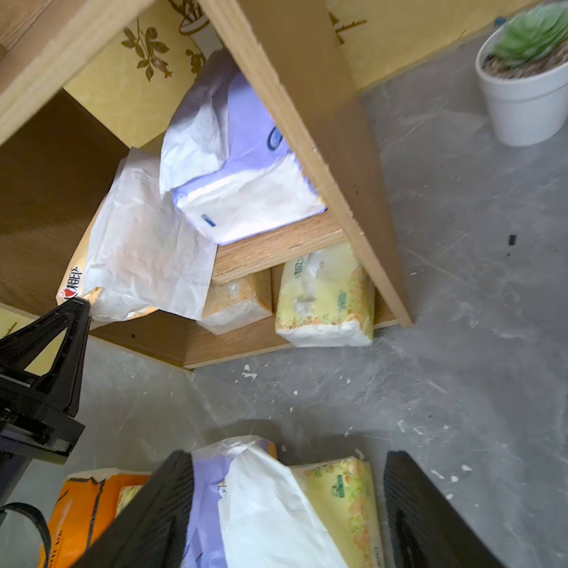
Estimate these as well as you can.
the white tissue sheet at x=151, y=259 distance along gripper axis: 16 centimeters
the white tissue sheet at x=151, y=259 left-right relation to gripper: Left
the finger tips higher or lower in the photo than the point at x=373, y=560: Higher
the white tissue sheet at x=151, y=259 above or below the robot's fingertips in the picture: Above
